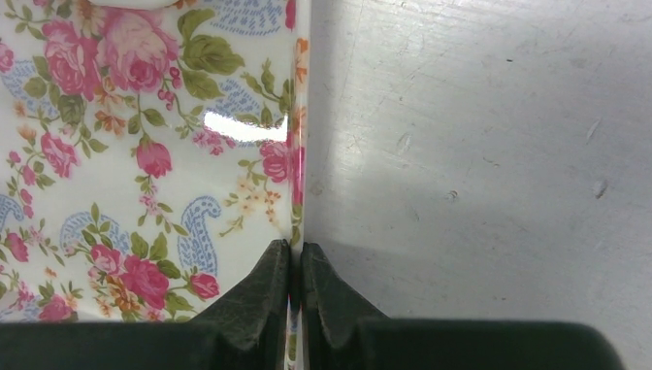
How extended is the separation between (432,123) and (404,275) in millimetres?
50

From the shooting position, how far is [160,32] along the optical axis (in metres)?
0.14

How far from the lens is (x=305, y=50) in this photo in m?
0.13

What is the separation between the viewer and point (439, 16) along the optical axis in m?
0.12

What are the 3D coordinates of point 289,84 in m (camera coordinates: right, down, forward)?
(-0.012, -0.031, 0.132)

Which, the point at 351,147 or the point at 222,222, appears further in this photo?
the point at 222,222

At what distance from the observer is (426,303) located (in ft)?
0.46

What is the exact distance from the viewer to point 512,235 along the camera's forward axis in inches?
4.97

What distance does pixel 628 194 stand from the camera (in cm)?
11.4

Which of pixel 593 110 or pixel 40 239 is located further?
pixel 40 239

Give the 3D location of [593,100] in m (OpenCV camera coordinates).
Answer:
(0.068, -0.021, 0.111)

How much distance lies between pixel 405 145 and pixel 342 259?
45mm

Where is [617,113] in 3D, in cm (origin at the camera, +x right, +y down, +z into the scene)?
(7.4, -1.8, 11.0)

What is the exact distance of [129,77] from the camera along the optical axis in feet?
0.49

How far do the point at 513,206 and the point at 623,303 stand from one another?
0.04 m

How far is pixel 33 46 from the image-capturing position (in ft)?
0.52

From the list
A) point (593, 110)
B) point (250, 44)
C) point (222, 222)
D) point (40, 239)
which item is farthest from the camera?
point (40, 239)

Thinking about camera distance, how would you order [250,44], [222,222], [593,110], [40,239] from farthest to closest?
[40,239], [222,222], [250,44], [593,110]

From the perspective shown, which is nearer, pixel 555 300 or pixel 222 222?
pixel 555 300

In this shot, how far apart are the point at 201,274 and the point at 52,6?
0.11 metres

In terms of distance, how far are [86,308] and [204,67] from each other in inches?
5.33

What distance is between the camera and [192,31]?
0.14 m

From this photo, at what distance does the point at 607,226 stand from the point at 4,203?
0.24 m
